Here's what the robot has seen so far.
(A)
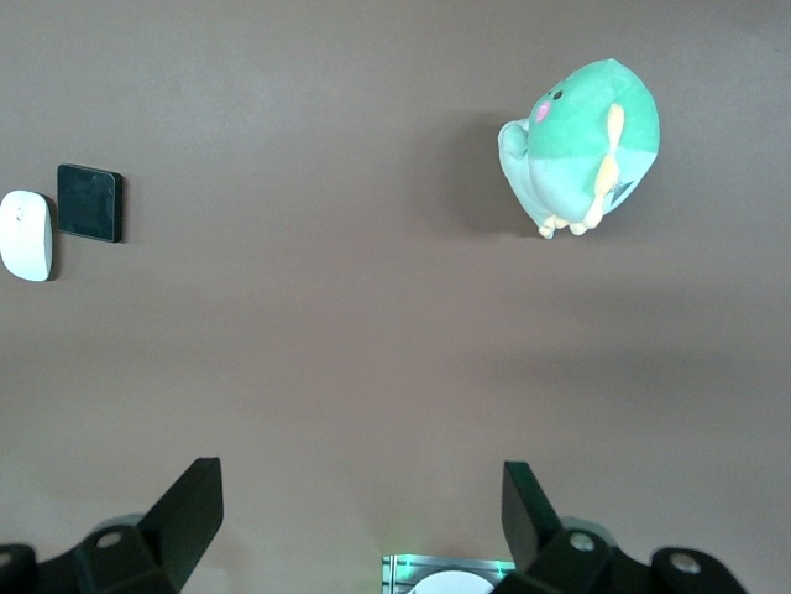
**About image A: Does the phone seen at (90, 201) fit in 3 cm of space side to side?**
No.

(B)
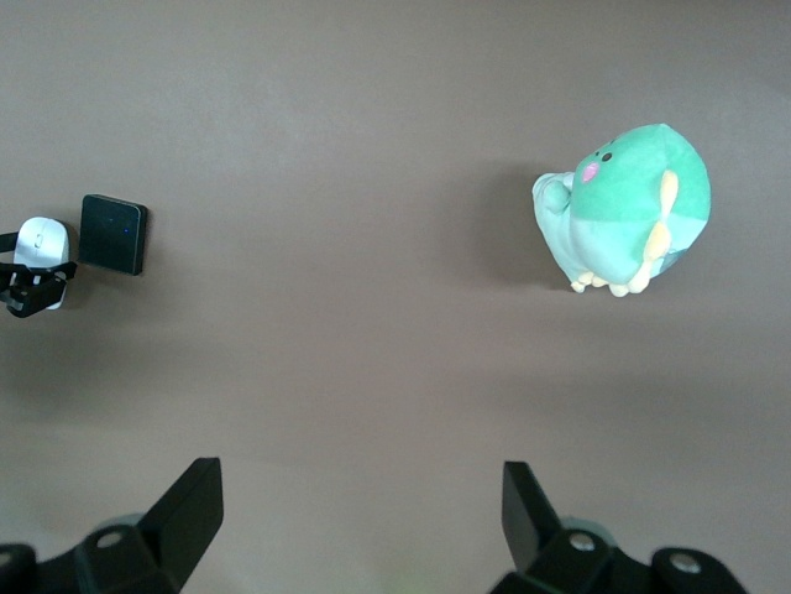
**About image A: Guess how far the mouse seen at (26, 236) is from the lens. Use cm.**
57.4

